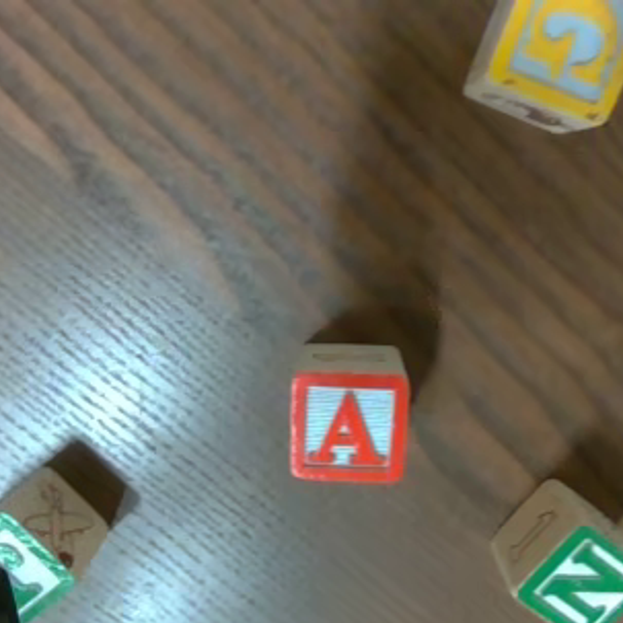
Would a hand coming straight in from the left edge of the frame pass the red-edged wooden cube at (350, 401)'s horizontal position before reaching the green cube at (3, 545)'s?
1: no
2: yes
1
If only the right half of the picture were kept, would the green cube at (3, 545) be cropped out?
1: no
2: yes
2
